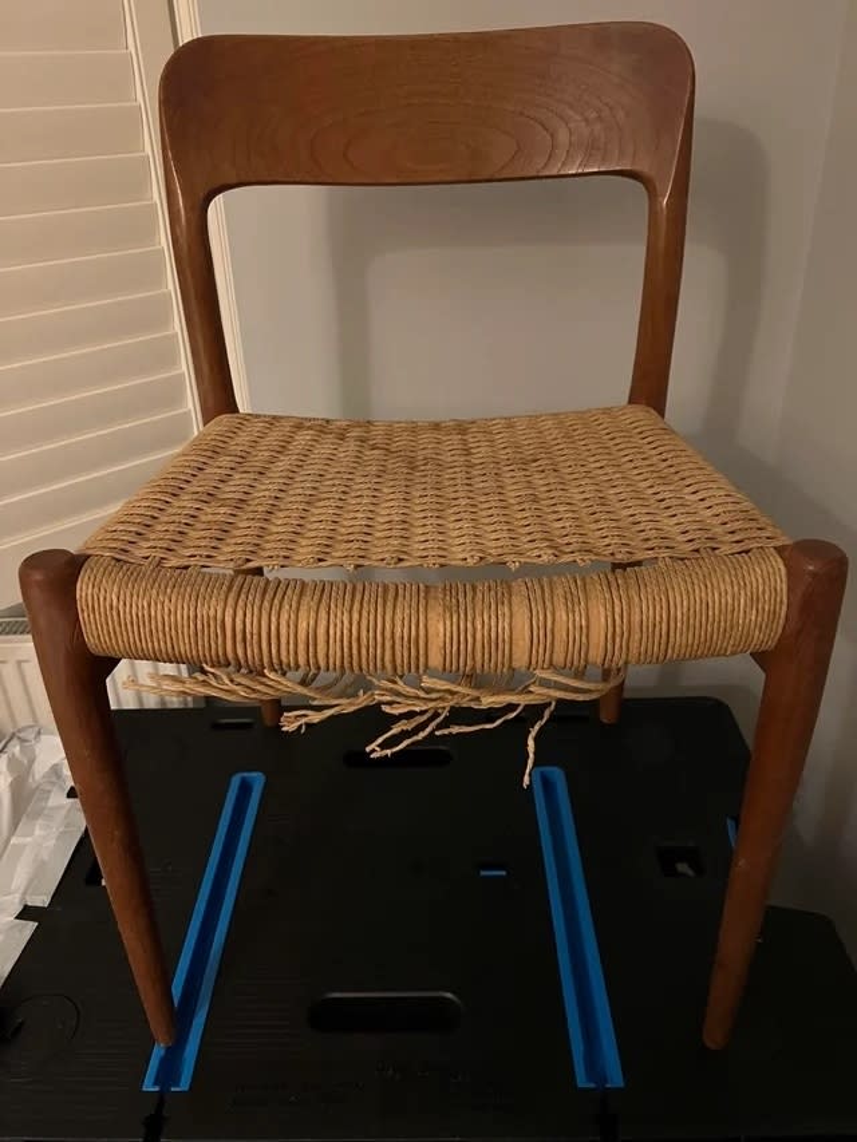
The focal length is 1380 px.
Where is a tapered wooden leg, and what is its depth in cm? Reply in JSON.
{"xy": [97, 767], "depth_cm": 94.4}
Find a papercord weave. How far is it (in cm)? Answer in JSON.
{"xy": [433, 496], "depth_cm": 105.7}
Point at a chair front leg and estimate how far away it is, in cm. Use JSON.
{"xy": [775, 765], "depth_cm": 93.7}
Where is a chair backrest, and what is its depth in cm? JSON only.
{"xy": [430, 139], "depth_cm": 118.3}
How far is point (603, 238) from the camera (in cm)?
143.1
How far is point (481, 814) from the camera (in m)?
1.247
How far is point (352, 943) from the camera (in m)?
1.117
